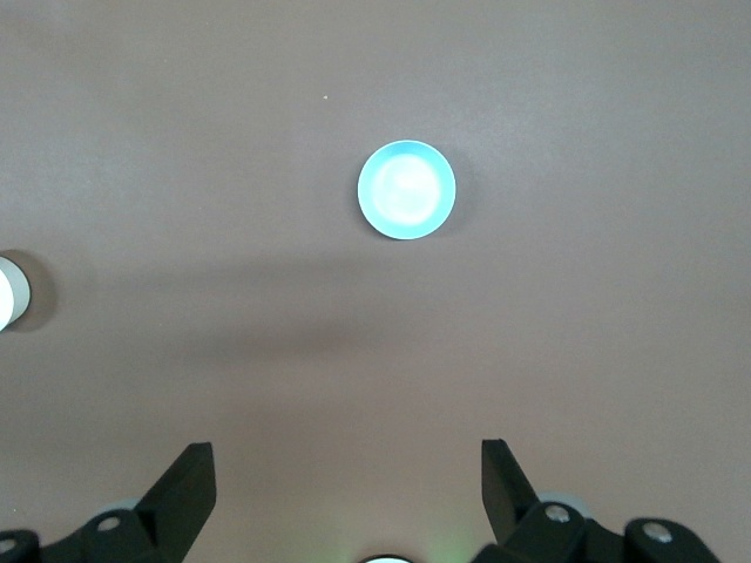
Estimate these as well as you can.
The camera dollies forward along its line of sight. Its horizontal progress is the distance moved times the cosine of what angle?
79 degrees.
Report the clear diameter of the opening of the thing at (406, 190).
11.3 centimeters.
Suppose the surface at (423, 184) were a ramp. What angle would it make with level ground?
2 degrees.
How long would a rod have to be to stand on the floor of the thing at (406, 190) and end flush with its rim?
2.3 centimeters.
